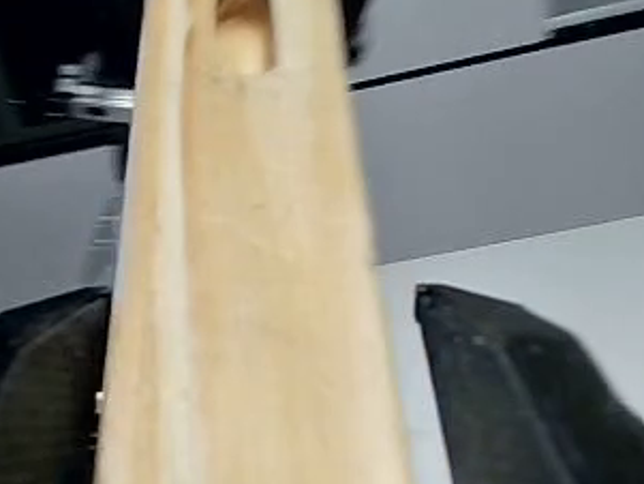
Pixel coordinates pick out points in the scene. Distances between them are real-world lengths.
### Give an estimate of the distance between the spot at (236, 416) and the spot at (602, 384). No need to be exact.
4 centimeters

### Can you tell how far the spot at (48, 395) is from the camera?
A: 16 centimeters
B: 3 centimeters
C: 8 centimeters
C: 8 centimeters

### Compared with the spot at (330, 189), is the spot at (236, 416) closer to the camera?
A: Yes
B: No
A: Yes

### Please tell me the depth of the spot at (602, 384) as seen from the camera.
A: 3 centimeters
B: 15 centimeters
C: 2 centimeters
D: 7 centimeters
D: 7 centimeters

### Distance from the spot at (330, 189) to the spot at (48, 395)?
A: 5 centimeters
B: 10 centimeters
A: 5 centimeters

